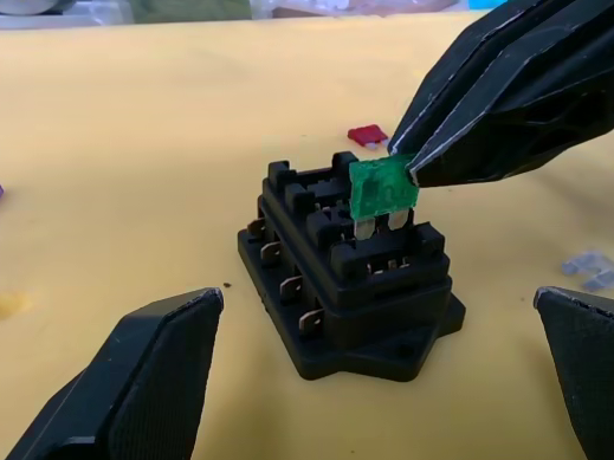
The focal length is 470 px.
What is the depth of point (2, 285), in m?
0.15
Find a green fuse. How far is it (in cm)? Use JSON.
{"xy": [381, 188], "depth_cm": 10.4}
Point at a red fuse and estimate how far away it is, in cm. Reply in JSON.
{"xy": [368, 136], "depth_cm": 24.2}
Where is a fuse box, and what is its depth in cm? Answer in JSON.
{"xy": [348, 279], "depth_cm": 11.5}
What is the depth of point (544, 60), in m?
0.09
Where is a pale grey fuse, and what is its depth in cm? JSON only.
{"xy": [593, 264], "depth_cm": 17.0}
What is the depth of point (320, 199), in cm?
14.0
